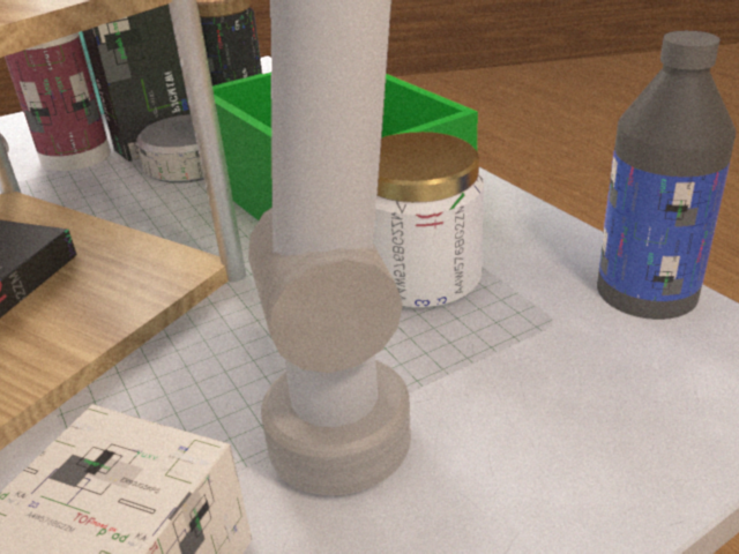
(1) Assess if the jar seen at <430, 217> is at a larger distance from the camera than the point at <273, 19>. Write 1 for yes and 0 for no.
Solution: 1
(2) Range to the bottle seen at <666, 185>, in cm?
Solution: 42.9
(3) Work out whether the point at <455, 352> or the point at <657, 455> is the more distant one.
Solution: point at <455, 352>
(4) i need the depth for the point at <632, 468>
Use cm.
Solution: 38.0
(5) Give the depth of the point at <60, 72> relative to the camera. Use cm.
Solution: 67.9
